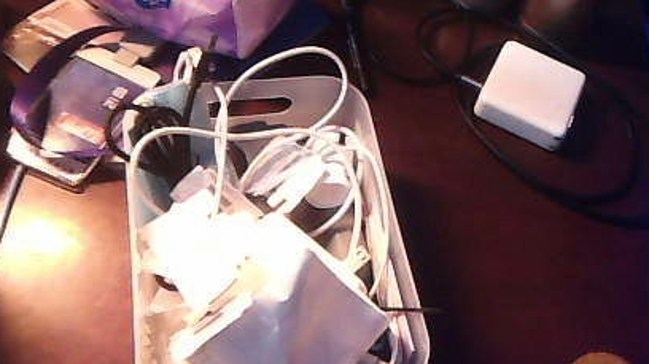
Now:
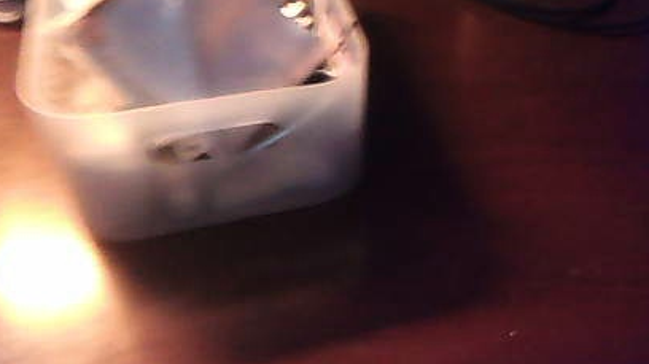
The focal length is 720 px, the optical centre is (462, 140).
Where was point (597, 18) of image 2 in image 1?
[616, 202]
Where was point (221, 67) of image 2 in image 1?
out of view
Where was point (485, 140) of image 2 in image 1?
[509, 359]
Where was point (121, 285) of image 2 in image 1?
out of view
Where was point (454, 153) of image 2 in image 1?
out of view
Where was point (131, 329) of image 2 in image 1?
out of view
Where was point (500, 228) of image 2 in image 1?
out of view
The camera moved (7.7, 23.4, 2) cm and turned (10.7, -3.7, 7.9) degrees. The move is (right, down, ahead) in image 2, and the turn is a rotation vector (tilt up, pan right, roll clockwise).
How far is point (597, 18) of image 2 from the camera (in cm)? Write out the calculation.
Same point in image 1: (616, 202)
Lens distortion: small
With the camera's turn undone = (616, 202) rotated by (-10.7, 3.7, -7.9) degrees = (688, 317)
Shift in y = 317 - 18 = 299 px
Pixels from centre = 317 - 140 = 177 px
Depth = (focal length * move down - pixels from centre * move ahead) / shift = (720 * 23.4 - 177 * 2) / 299 = (16848 - 354) / 299 = 16494 / 299 = 55.2 cm
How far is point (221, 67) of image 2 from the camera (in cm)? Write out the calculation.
Same point in image 1: out of view, so can't triangulate
Depth ~ 34.0 cm
